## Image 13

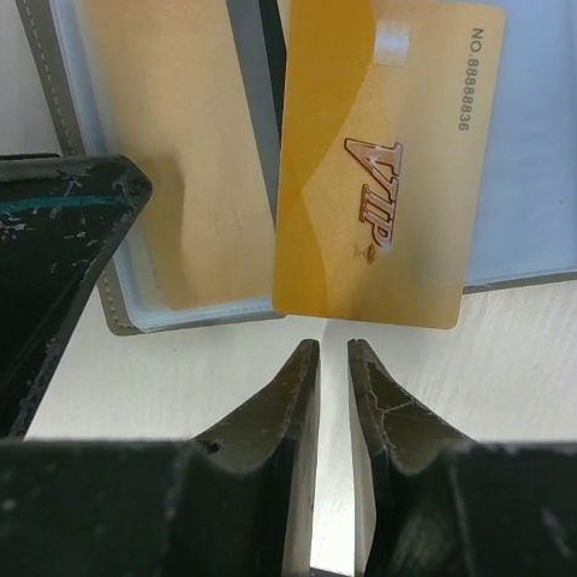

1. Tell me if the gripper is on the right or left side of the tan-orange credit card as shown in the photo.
Left
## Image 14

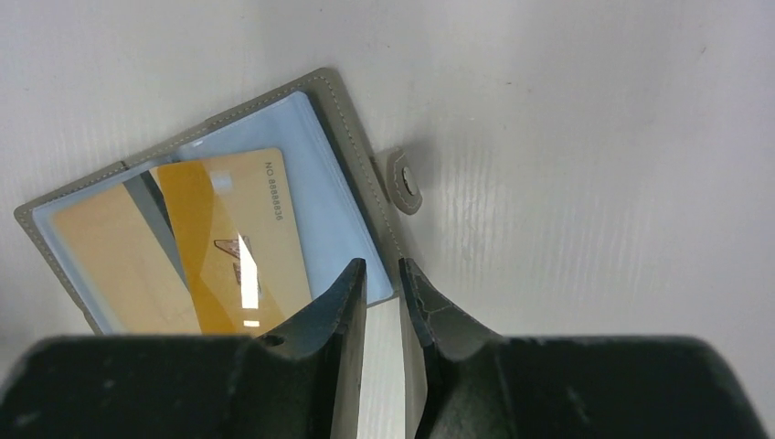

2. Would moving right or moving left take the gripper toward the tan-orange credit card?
Left
